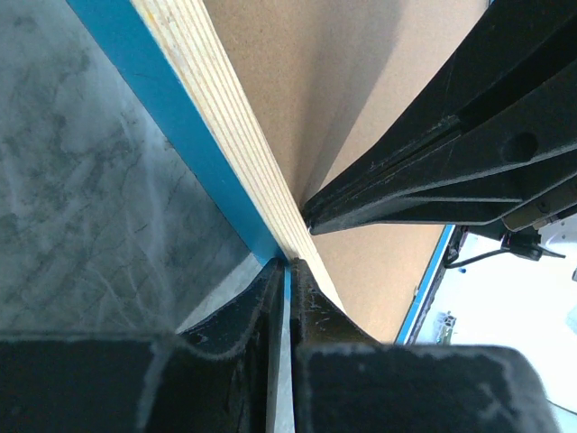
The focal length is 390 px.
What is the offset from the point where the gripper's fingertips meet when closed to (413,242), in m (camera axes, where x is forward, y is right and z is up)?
(0.226, 0.122, -0.007)

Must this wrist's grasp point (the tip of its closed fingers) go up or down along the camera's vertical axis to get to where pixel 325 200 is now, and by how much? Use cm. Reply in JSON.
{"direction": "up", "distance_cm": 2.4}

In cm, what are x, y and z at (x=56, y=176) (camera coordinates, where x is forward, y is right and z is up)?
(8.5, -5.0, 0.9)

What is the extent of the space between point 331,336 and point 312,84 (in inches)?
3.91

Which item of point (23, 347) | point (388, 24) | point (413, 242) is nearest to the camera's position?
point (23, 347)

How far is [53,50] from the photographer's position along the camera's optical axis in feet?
0.254

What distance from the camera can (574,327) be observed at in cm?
94.7

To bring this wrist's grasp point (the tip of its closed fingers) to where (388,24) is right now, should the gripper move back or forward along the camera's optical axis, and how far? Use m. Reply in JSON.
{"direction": "forward", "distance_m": 0.035}

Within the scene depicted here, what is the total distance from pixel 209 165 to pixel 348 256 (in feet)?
0.486

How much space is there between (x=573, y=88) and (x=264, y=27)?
0.277ft

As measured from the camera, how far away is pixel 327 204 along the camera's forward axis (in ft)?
0.488

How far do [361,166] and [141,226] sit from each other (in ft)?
0.246

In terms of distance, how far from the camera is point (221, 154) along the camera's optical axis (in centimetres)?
10.1

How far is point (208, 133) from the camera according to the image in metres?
0.095

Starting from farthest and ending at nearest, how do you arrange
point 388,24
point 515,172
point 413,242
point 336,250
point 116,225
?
point 413,242 > point 336,250 > point 388,24 > point 515,172 > point 116,225

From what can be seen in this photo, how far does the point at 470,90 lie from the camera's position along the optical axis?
112 mm

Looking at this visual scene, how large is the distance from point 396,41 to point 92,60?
0.162 m

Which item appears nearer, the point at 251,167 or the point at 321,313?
the point at 321,313

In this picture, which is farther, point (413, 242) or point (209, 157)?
point (413, 242)

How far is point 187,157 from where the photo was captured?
11.0 cm

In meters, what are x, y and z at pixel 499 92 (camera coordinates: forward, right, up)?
(0.108, 0.060, 0.035)

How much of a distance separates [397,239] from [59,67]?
0.943ft

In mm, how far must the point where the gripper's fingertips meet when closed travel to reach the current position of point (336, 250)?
77

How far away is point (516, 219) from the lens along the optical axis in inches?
6.12

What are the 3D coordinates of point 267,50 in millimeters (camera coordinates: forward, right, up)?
(119, -6, 51)

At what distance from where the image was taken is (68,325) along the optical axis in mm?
97

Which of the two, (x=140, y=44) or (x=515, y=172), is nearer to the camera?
(x=140, y=44)
